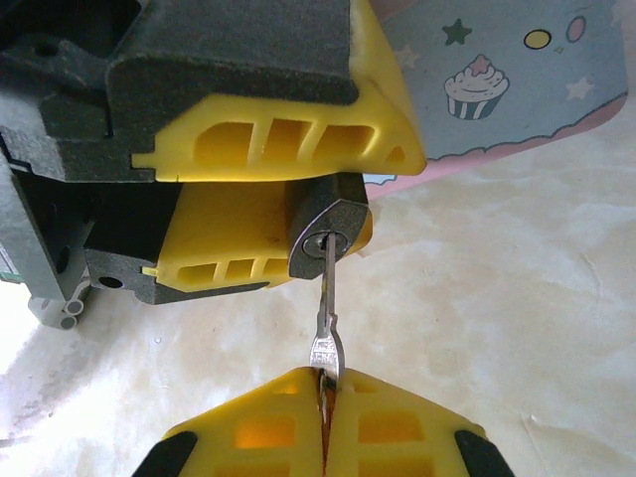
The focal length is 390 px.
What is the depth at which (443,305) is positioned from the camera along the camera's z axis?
0.129 m

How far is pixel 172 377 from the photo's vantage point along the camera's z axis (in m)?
0.197

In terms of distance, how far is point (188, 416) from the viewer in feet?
0.577

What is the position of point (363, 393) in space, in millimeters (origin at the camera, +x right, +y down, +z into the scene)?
(9, 31, 77)

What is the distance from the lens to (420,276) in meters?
0.139

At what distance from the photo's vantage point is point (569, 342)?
0.103 metres

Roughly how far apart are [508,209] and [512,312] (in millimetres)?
37

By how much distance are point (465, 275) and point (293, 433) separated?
0.283ft

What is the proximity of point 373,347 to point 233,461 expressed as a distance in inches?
3.38

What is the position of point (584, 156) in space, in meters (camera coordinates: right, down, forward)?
(0.086, -0.027, 0.125)

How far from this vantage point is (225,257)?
3.66 inches

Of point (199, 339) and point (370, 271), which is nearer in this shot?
point (370, 271)

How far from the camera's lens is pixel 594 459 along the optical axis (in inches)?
3.51

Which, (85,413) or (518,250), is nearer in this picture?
(518,250)

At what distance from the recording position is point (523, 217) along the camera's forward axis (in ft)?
0.418

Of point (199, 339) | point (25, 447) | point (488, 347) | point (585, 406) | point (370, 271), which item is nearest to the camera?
point (585, 406)

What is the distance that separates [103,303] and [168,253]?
0.776 ft

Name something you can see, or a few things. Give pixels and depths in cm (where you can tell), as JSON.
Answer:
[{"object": "silver key", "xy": [326, 298]}, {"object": "padlock", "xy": [330, 227], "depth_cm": 8.7}, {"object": "pale blue box", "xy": [497, 79]}]
